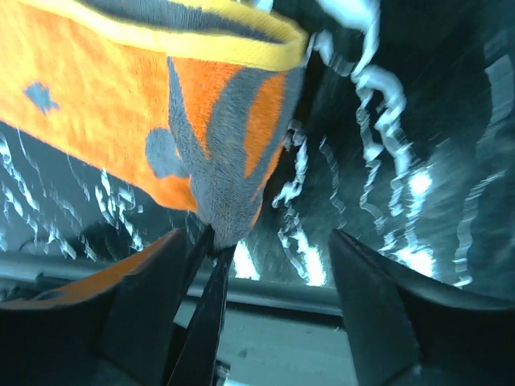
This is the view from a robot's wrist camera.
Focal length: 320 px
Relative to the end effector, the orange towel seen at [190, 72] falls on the left.
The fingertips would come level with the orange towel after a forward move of 6.8 cm.
